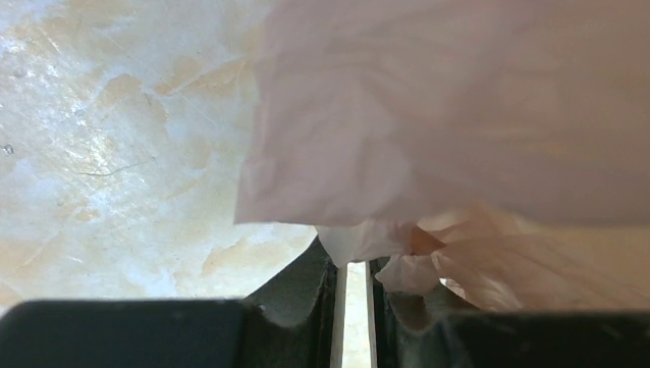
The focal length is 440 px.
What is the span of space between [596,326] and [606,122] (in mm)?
158

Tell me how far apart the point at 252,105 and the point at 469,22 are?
7.9 cm

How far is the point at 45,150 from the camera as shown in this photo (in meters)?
0.14

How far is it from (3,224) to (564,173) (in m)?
0.20

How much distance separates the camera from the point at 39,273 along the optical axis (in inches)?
6.22

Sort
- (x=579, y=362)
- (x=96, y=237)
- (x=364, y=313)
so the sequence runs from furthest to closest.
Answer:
1. (x=364, y=313)
2. (x=96, y=237)
3. (x=579, y=362)

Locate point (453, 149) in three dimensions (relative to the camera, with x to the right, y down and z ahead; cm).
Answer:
(4.9, -1.3, 16.3)

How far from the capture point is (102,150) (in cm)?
14.0

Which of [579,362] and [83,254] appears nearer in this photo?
[579,362]

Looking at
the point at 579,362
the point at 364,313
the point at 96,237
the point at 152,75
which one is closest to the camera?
the point at 579,362

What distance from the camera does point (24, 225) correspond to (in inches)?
5.83

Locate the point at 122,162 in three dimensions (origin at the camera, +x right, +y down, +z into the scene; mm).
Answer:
(-64, -7, 143)

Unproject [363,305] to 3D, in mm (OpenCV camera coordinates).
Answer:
(18, 55, 200)

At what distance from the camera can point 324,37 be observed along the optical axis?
0.457 feet

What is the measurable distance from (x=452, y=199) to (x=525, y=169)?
31 mm

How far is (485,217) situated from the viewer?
0.555ft

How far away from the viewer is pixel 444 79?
0.15 m

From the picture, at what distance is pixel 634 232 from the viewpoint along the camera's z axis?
178 millimetres

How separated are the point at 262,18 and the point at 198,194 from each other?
6.3 centimetres

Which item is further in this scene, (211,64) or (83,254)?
(83,254)

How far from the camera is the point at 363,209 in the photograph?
0.524 feet

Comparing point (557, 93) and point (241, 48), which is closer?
point (241, 48)

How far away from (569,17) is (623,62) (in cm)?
2.9
